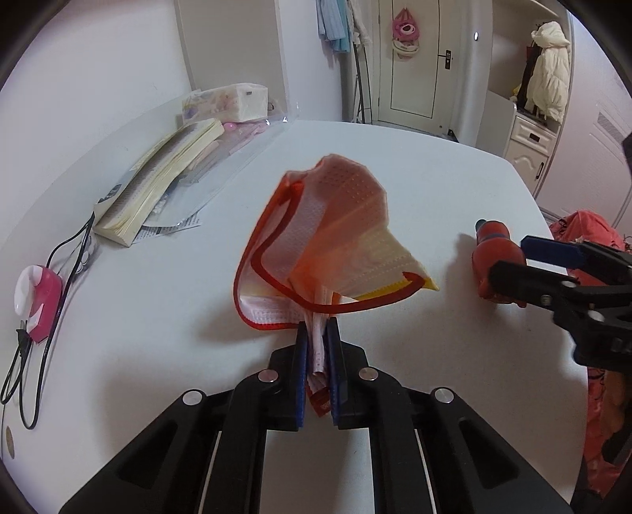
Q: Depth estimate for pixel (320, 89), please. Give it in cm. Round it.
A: 98 centimetres.
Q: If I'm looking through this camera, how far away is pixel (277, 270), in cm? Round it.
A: 11 centimetres.
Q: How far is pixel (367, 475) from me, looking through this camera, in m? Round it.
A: 0.09 metres.
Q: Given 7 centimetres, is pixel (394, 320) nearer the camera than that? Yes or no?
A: No.
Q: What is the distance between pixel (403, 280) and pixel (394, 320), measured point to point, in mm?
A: 52 millimetres.
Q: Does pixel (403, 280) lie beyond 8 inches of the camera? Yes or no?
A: No.
